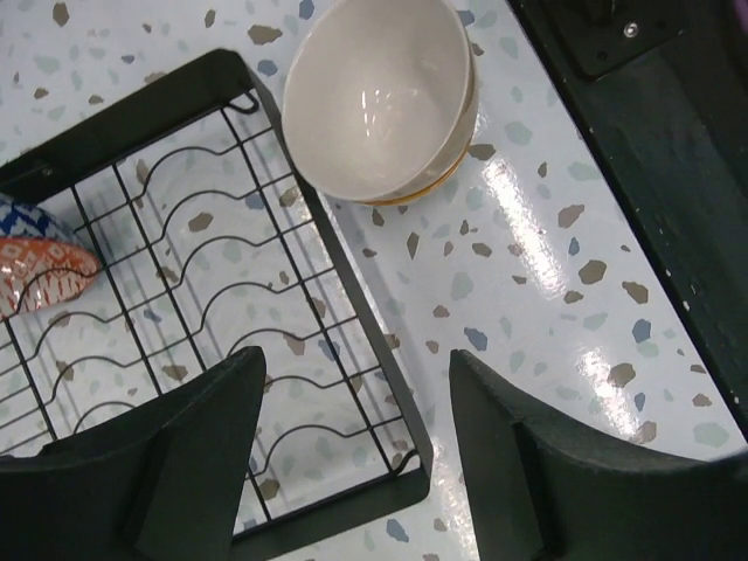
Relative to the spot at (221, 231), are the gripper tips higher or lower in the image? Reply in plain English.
In the image, the gripper tips appear lower than the spot at (221, 231).

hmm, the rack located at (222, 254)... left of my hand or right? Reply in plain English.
It's left for the rack.

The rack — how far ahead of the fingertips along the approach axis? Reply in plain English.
Looks like 162 millimetres.

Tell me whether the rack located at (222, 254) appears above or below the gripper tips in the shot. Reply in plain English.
The rack located at (222, 254) appears above the gripper tips in the shot.

